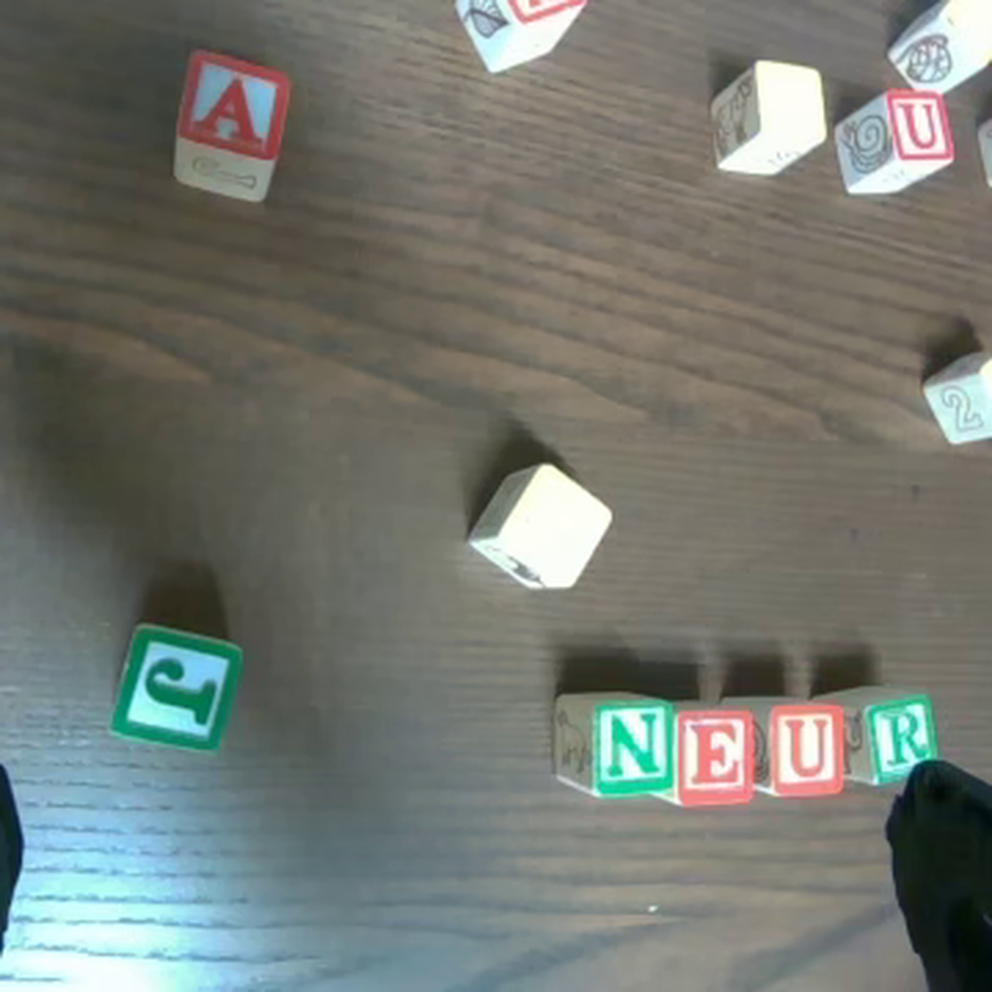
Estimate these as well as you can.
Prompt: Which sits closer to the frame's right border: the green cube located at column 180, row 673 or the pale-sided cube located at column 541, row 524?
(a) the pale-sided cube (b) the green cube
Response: (a)

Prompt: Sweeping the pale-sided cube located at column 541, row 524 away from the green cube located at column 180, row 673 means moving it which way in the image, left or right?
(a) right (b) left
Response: (a)

